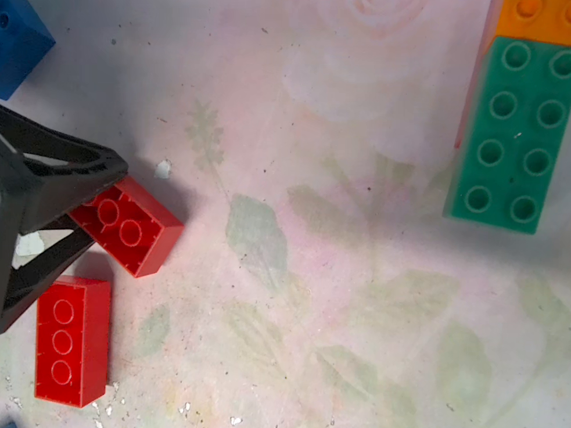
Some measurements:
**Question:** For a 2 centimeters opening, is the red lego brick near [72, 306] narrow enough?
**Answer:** No.

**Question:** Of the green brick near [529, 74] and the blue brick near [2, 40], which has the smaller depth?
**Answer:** The green brick.

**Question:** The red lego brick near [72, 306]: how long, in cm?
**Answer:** 6.7 centimeters.

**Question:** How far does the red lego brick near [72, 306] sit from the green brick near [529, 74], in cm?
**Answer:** 23.6 centimeters.

